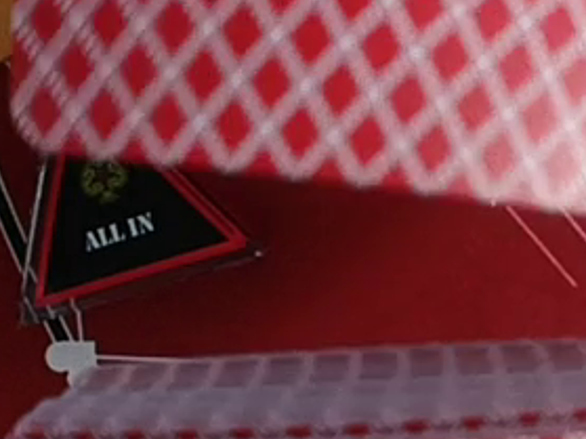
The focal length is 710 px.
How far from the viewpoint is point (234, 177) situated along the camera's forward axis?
176 mm

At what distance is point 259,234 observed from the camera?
7.02 inches

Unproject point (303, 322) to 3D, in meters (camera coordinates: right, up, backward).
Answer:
(0.003, -0.026, -0.181)

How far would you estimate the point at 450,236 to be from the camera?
175mm

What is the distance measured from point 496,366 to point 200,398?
0.023m

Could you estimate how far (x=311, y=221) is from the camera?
0.580 feet

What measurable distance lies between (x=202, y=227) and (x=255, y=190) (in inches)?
0.63

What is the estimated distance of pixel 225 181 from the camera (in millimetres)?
176

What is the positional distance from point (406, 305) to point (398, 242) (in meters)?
0.017

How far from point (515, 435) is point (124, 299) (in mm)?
153

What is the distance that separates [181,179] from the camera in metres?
0.173

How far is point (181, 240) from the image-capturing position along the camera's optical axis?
175 mm

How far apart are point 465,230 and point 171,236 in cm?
7.3

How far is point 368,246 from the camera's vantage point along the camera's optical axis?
0.177 meters

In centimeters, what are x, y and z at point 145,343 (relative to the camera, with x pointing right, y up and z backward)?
(-4.0, -3.2, -18.5)

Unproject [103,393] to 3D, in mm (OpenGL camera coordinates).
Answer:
(-15, -13, -53)

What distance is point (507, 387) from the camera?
0.048 m
